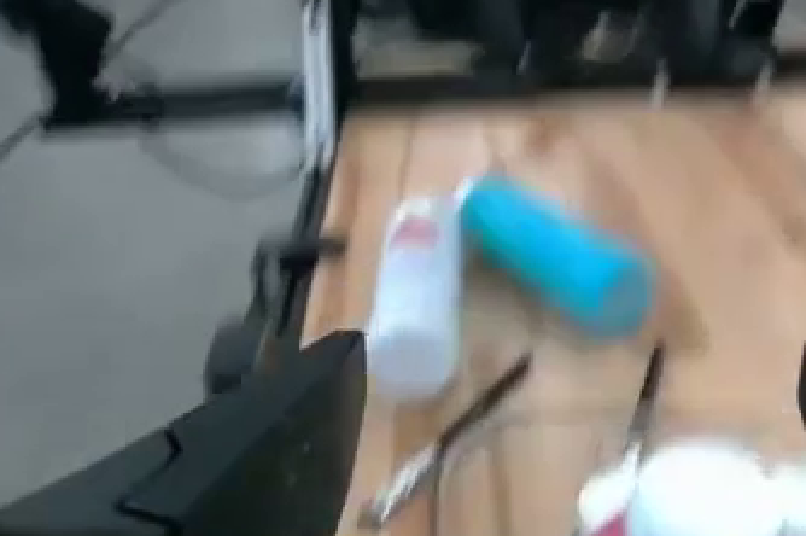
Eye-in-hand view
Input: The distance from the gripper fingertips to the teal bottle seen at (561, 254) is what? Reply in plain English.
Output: approx 14.3 inches
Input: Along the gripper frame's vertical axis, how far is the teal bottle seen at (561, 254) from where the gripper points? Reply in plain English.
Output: It's 4.8 inches down.
